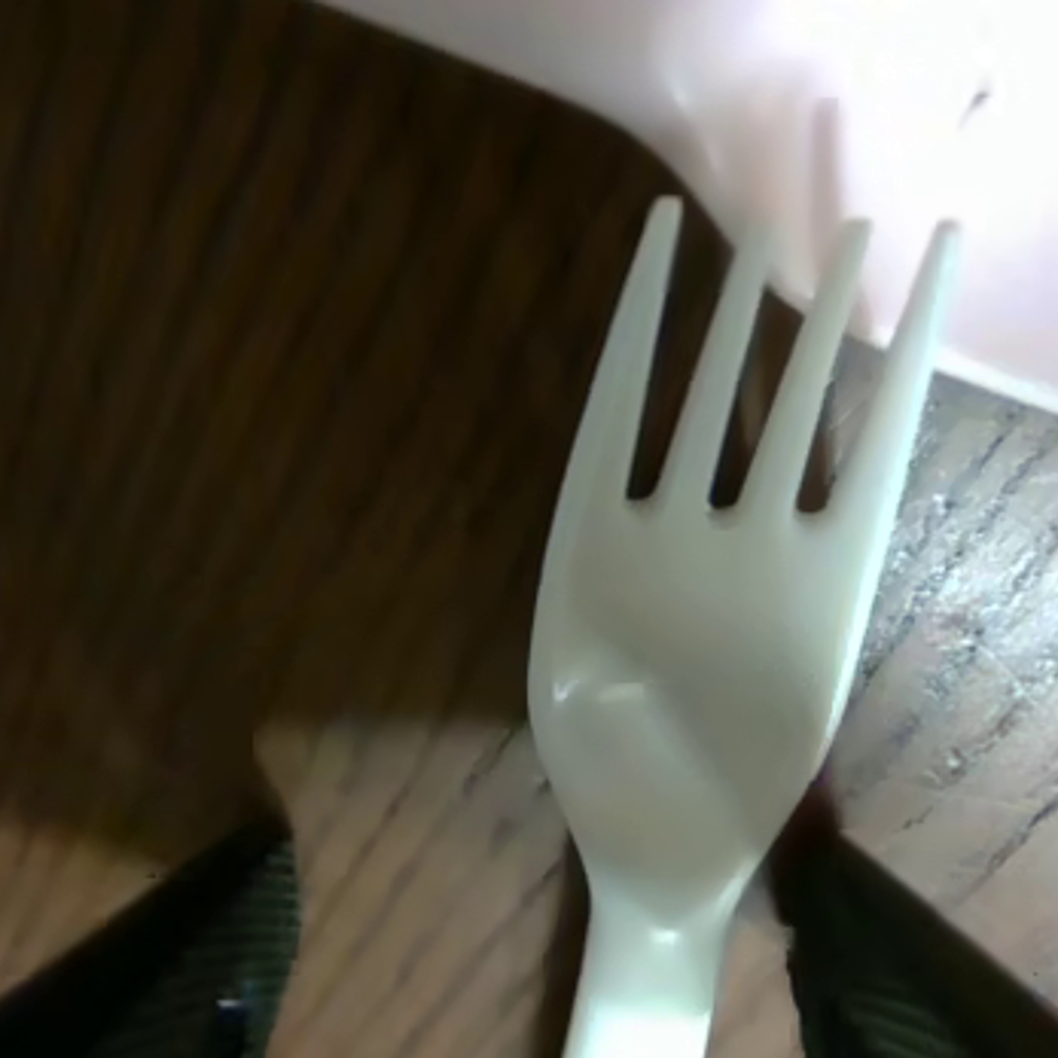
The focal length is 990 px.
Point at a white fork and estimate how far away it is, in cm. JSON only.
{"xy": [705, 605], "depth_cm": 7.4}
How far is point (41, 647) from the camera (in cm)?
8.4
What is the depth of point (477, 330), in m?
0.07
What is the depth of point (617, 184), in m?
0.07
